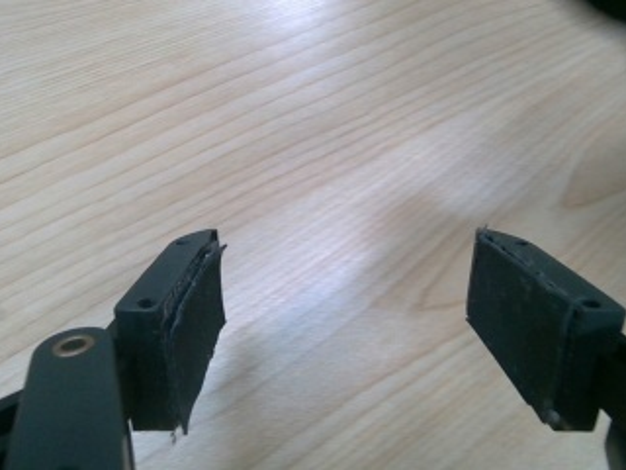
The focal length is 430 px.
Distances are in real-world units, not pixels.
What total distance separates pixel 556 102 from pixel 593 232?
6.3cm

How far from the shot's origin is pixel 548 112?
0.599ft

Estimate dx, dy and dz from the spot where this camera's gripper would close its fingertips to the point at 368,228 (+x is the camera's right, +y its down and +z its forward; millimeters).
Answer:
(13, -10, 38)

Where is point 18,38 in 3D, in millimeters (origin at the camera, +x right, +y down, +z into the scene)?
(-133, -89, 187)

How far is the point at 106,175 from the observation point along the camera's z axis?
156 millimetres

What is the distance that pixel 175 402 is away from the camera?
0.217 feet

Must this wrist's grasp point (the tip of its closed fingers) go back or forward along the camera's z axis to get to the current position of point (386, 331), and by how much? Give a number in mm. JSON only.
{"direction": "forward", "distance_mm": 21}

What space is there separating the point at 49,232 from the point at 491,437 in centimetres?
15.6

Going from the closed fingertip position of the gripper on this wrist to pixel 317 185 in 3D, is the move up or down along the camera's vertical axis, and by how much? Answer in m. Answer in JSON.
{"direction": "up", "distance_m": 0.026}

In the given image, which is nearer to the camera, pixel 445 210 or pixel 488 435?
pixel 488 435

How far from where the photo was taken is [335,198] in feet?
0.515

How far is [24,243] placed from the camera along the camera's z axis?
14.2cm

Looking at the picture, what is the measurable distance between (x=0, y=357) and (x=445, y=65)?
20.3 centimetres

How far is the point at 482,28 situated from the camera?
0.206 meters

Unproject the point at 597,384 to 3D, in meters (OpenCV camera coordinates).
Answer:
(0.041, 0.022, 0.062)

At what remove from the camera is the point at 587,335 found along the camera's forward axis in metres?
0.059

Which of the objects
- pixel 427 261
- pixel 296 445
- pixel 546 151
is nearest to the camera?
pixel 296 445

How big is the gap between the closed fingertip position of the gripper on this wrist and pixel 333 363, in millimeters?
35

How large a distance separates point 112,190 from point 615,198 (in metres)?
0.189

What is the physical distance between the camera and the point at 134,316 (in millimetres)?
63

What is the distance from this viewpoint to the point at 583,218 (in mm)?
159

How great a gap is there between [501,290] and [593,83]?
16.7 centimetres

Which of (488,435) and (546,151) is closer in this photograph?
(488,435)

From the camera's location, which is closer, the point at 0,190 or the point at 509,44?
the point at 0,190

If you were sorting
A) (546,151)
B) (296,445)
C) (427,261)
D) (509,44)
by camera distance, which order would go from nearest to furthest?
(296,445) < (427,261) < (546,151) < (509,44)

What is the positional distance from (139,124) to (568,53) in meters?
0.196

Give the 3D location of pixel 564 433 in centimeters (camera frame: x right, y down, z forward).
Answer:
(7.2, 5.7, 12.3)
